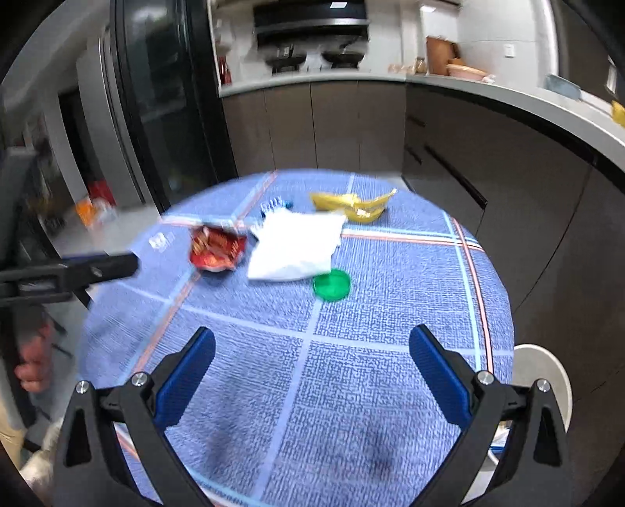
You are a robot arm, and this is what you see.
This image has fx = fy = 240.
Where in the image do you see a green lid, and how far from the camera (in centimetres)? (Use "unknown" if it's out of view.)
<332, 285>, 24.0 cm

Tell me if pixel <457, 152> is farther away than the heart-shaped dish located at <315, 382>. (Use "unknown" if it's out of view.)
unknown

